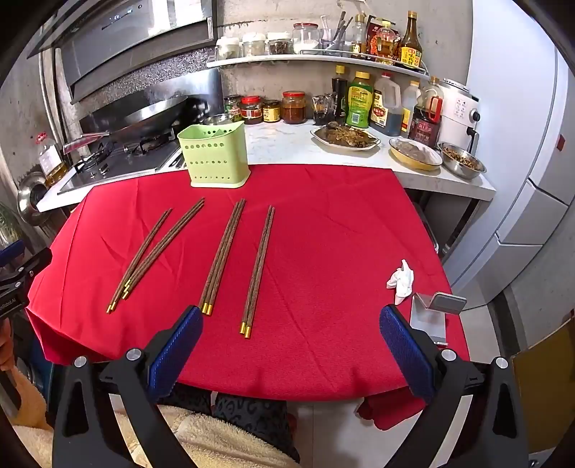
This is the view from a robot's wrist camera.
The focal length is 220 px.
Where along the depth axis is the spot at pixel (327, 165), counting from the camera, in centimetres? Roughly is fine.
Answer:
Its depth is about 54 centimetres.
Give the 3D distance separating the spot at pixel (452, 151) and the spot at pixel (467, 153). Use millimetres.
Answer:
Around 71 millimetres, point to point.
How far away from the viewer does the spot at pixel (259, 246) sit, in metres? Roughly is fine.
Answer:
That's 0.36 metres.
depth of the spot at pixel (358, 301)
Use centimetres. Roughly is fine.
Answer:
About 30 centimetres.
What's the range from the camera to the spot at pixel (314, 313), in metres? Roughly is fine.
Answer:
I'd say 0.29 metres.
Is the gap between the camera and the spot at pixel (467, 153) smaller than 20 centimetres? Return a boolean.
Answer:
false
